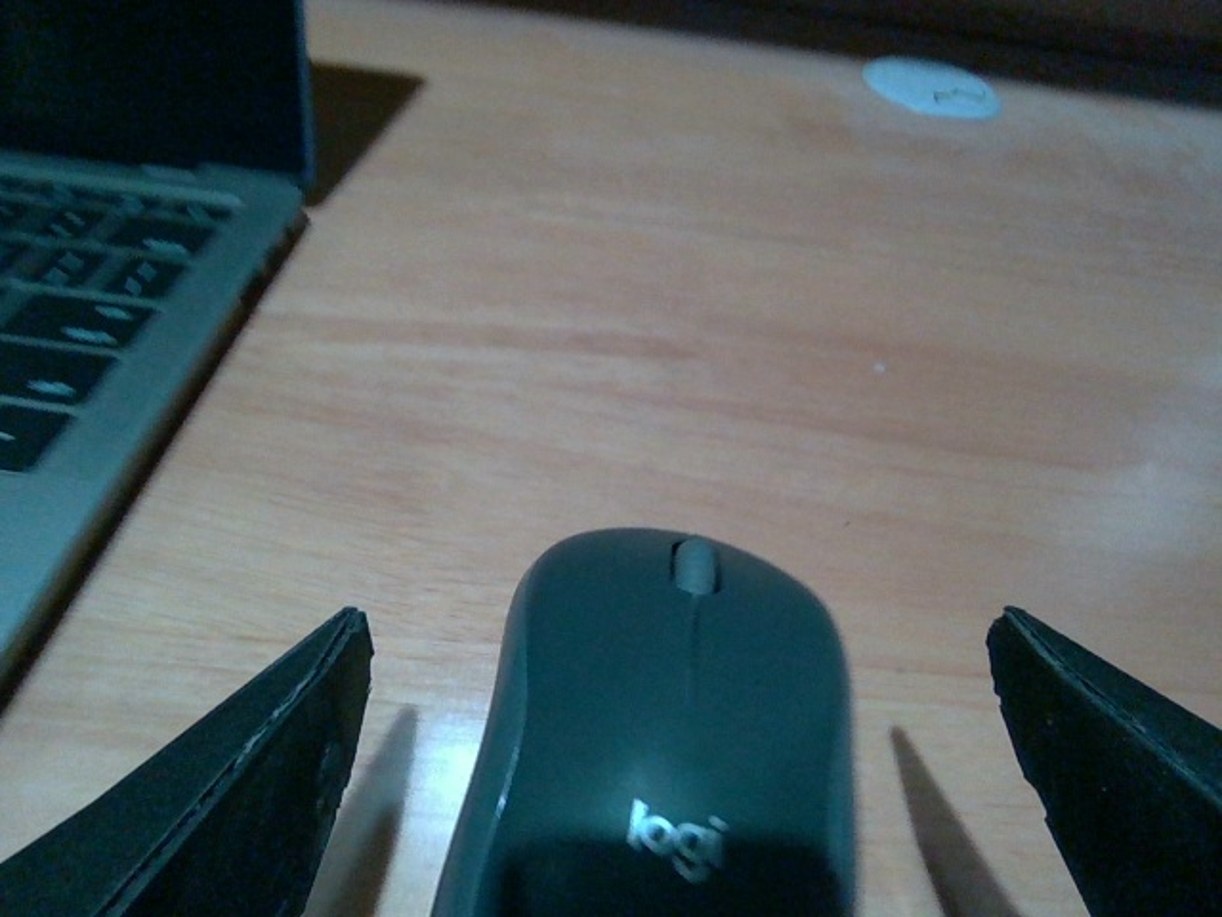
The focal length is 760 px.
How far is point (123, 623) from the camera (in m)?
0.14
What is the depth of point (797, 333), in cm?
22.8
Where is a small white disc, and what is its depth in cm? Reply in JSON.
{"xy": [930, 88], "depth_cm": 40.2}
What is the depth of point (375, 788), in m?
0.12
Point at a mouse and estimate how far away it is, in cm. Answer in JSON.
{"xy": [661, 746], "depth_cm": 9.6}
